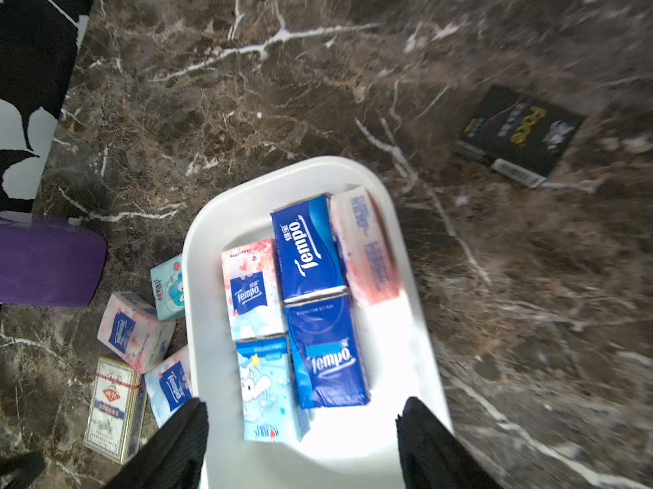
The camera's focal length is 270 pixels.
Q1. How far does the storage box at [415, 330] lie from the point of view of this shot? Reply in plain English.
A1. It's roughly 16.1 cm from the lens.

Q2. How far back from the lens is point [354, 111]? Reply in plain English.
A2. Maybe 26.4 cm.

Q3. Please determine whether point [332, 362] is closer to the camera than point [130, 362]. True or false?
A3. true

